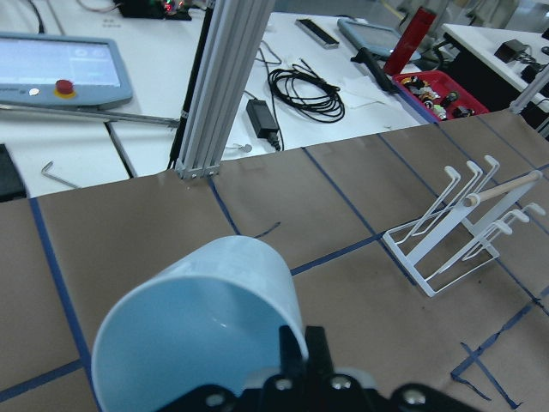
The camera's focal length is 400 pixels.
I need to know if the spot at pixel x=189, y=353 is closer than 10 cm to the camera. no
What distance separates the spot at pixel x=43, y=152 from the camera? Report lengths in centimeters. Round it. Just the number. 67
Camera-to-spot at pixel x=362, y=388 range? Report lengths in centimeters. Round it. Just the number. 11
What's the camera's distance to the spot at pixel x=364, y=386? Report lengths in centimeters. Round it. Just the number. 12
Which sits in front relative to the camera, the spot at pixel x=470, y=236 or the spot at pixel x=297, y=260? spot at pixel x=297, y=260
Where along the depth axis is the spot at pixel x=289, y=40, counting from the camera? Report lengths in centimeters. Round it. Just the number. 128
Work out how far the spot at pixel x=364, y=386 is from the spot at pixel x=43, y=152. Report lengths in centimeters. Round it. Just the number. 71
